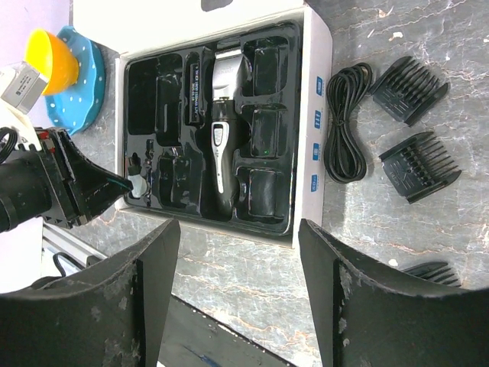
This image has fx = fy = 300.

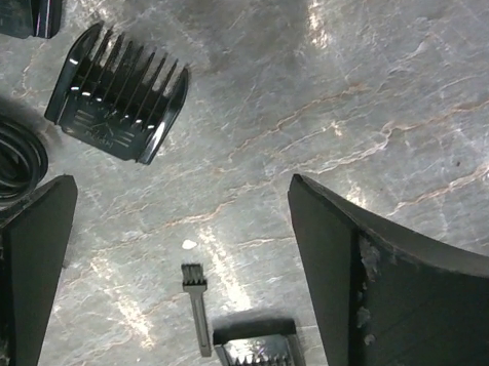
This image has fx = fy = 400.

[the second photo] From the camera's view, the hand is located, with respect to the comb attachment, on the right.
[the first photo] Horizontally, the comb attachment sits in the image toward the right.
